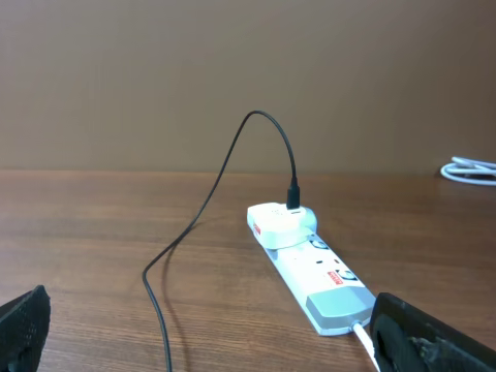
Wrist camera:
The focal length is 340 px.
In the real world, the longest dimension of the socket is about 15.2 cm.
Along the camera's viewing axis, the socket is 35.5 cm out.
